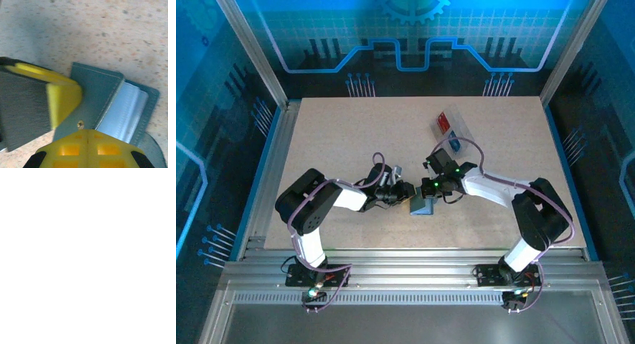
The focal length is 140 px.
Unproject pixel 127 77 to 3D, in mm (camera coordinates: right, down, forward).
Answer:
(40, -6, 127)

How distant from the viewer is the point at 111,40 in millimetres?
129

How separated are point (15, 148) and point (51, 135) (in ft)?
0.256

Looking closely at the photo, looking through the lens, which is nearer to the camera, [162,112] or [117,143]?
[117,143]

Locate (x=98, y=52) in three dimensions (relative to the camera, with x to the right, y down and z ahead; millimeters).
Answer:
(15, -31, 135)

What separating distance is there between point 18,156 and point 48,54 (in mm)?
162

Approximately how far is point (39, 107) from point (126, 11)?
10.9cm

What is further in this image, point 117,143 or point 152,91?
point 152,91

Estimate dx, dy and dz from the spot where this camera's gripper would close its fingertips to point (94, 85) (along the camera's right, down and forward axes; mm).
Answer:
(6, -34, 29)

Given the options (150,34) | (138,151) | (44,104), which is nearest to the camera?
(138,151)

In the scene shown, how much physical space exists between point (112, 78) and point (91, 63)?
0.038 metres

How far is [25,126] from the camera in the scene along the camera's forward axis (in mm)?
95

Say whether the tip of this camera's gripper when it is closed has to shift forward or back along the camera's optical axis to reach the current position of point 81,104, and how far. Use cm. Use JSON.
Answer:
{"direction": "forward", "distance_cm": 3.6}

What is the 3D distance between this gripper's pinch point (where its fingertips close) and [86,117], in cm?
2.8

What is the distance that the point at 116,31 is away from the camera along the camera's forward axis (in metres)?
0.126

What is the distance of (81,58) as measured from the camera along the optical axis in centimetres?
14.4

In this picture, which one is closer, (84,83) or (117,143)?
(117,143)

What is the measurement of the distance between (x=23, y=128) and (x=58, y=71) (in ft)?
0.256

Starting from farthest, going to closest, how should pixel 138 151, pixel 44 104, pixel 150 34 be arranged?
pixel 150 34, pixel 44 104, pixel 138 151

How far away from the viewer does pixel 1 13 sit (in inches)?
7.21

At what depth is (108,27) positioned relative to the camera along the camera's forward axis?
12.8 cm

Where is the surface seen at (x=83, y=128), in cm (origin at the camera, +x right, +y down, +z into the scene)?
(-0.1, 3.9, 12.1)

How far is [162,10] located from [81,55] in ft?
0.263

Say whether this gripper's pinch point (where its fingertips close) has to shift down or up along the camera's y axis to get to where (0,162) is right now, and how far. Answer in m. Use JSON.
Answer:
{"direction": "down", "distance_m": 0.093}

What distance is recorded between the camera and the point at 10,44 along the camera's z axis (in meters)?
0.183

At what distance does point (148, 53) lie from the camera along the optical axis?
0.385ft

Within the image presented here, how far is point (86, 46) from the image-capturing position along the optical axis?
0.459 ft
